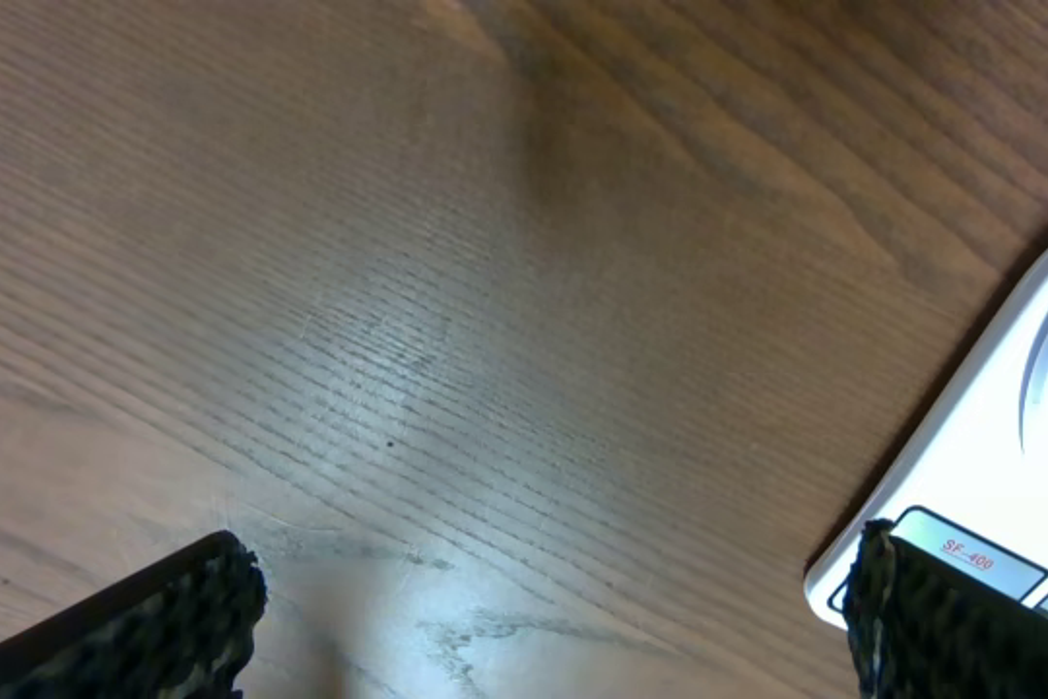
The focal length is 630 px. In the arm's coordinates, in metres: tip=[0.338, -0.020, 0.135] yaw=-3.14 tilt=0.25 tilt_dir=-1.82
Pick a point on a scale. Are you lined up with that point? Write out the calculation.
Scale: at (998, 494)
Spot straight below the gripper: (528, 358)
Error right in the picture ~ 0.173 m
Error up in the picture ~ -0.045 m
Picture right, in the arm's axes = (cos(yaw), sin(yaw)) = (cos(-3.14), sin(-3.14)) = (-1.000, -0.002)
Picture up, in the arm's axes = (-sin(yaw), cos(yaw)) = (0.002, -1.000)
Move = error right * picture right + error up * picture up = 0.173 * (-1.000, -0.002) + (-0.045) * (0.002, -1.000) = (-0.173, 0.045) m
Target = tip + move = (0.338, -0.020) + (-0.173, 0.045) = (0.165, 0.025) m
Distance to move = sqrt((-0.173)**2 + 0.045**2) = 0.179 m
Lined up (within 0.02 m)? 0.179 >= 0.02, so no
